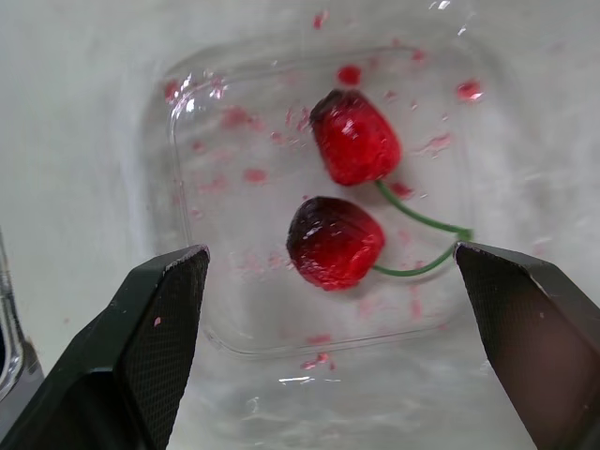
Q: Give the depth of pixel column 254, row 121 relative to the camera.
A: Approximately 12.8cm
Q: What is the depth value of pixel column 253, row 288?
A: Approximately 13.2cm
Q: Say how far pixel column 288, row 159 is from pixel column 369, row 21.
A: Approximately 5.3cm
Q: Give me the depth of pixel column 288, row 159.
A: Approximately 12.9cm
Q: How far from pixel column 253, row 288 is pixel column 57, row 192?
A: Approximately 7.7cm
